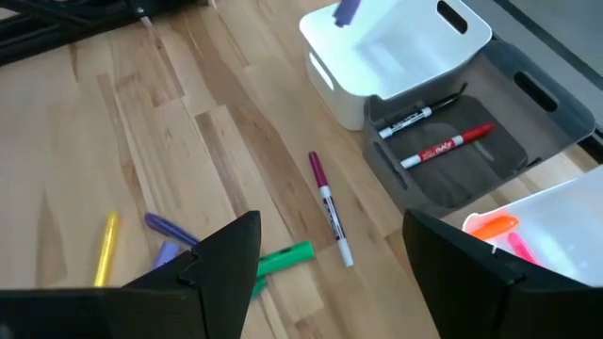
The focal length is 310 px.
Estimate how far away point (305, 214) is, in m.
0.345
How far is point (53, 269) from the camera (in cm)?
32.3
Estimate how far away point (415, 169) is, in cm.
35.9
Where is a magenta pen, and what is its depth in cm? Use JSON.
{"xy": [328, 204], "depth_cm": 34.1}
